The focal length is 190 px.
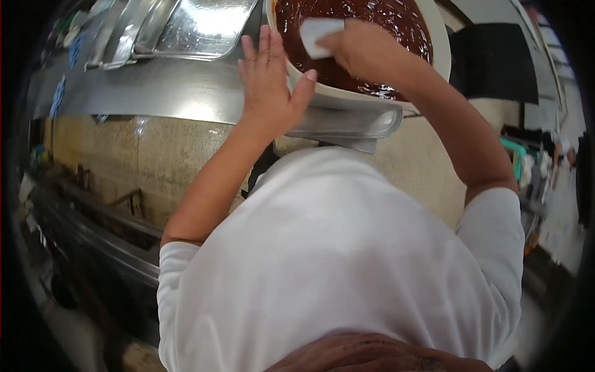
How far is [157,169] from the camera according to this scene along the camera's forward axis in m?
1.240

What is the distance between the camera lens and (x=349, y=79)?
28.8cm

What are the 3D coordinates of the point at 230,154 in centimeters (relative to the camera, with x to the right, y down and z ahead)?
(-10.0, -3.6, 25.5)

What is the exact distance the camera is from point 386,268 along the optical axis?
5.32 inches

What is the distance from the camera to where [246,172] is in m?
0.269

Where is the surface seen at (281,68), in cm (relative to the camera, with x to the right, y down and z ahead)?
(-2.4, -14.5, 21.7)

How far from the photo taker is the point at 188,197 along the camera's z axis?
0.821ft

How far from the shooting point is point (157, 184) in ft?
4.183

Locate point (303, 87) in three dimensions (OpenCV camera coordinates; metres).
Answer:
(0.004, -0.117, 0.224)

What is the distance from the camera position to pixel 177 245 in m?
0.216

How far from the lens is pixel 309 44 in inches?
9.46

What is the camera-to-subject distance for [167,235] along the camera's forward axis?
0.240m
